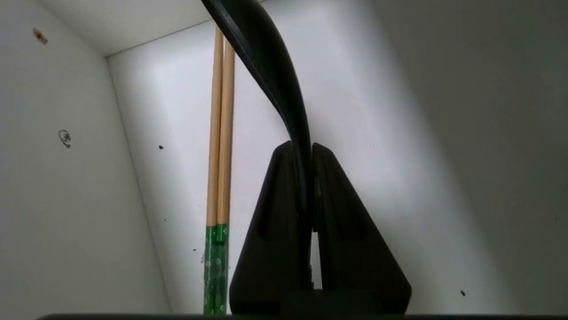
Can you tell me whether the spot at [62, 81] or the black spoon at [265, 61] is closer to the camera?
black spoon at [265, 61]
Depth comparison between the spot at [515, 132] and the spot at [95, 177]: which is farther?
spot at [515, 132]
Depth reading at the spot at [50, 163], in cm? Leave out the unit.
13.5
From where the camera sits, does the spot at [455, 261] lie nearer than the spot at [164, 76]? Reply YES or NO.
YES
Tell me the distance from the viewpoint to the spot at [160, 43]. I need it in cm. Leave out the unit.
22.9
